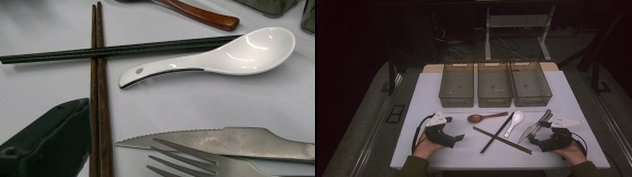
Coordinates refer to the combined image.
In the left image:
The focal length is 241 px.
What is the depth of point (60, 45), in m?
0.24
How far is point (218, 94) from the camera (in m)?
0.17
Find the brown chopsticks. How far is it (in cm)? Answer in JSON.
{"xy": [99, 122], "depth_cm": 16.7}
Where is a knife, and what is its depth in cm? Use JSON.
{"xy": [222, 141], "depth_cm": 14.8}
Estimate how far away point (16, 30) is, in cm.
27.4
